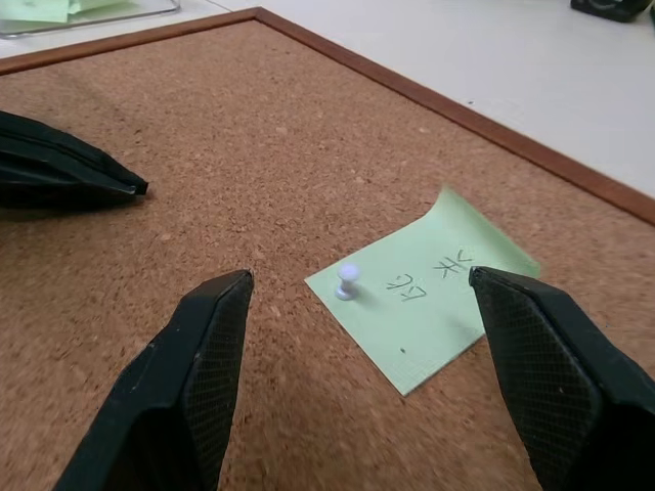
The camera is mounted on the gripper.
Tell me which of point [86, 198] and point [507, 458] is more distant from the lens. point [86, 198]
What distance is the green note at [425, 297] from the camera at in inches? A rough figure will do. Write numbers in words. five inches
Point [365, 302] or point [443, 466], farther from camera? point [365, 302]
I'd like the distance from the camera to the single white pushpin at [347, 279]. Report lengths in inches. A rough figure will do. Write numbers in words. five inches
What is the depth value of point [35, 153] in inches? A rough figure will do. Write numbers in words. six inches
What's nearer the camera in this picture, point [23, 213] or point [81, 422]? point [81, 422]
